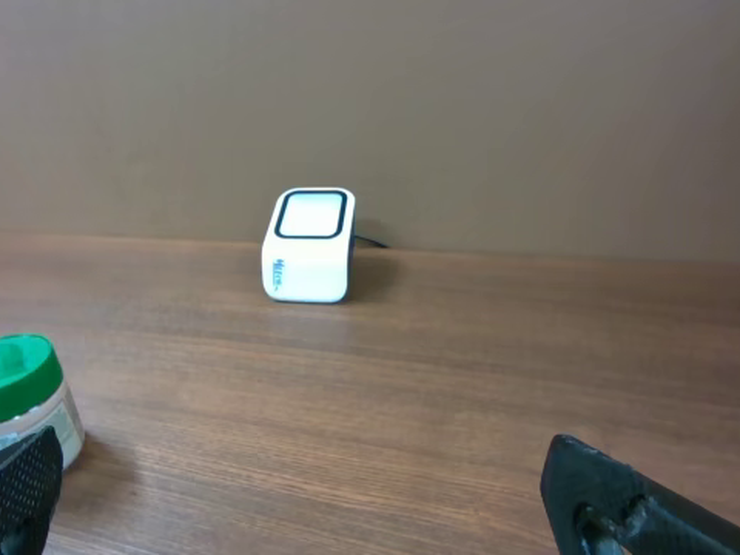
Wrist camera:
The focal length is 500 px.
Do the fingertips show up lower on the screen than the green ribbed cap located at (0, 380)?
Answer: Yes.
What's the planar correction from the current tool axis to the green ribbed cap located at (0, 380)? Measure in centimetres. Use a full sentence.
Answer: Aligning the claw with the green ribbed cap located at (0, 380) in the tool frame takes 18.1 centimetres to the left and 10.8 centimetres down.
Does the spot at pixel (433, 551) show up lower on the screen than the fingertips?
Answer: Yes.
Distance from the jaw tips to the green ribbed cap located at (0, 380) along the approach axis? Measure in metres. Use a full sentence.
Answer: Counting only the direction the gripper points, the green ribbed cap located at (0, 380) is ahead of the jaw tips by 0.171 metres.
